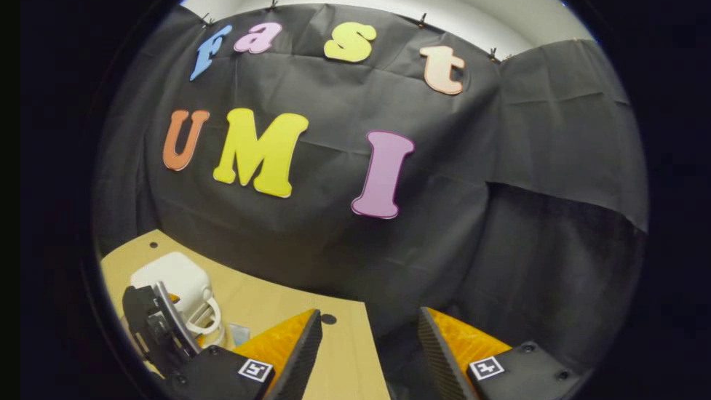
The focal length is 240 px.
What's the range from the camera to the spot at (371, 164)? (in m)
I'd estimate 0.767 m.
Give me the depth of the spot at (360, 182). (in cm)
That's 77.1 cm.
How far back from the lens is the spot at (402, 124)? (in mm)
Maybe 763 mm.
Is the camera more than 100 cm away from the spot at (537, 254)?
No
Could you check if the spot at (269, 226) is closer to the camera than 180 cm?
Yes
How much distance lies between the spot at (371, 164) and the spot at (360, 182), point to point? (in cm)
Straight line: 7.6 cm.
